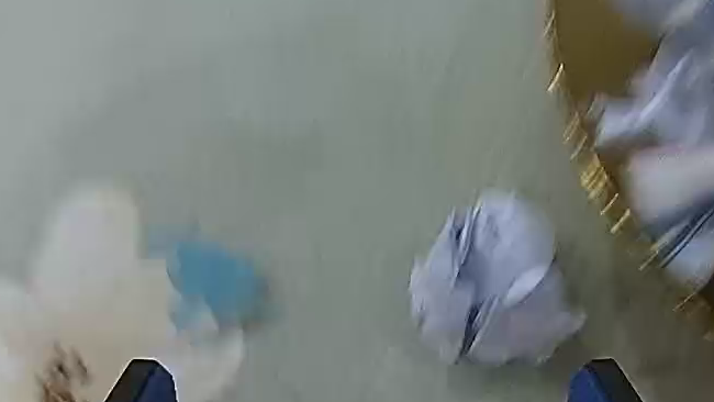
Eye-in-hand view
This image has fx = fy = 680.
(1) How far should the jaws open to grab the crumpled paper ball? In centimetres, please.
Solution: Roughly 4.8 cm.
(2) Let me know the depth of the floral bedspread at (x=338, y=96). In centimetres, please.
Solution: Roughly 29.2 cm from the viewpoint.
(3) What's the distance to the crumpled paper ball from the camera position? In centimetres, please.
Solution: Estimated at 19.3 cm.
